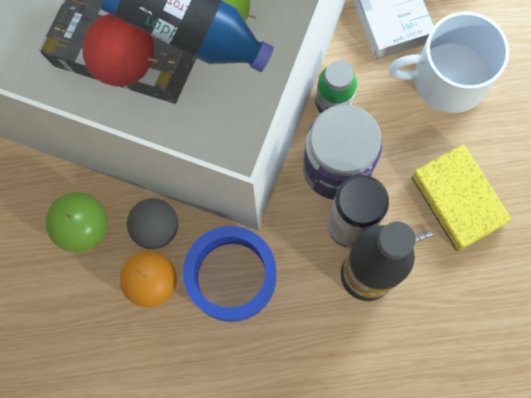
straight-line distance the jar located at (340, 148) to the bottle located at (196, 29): 187 mm.
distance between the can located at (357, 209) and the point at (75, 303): 341 mm.
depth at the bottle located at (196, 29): 792 mm.
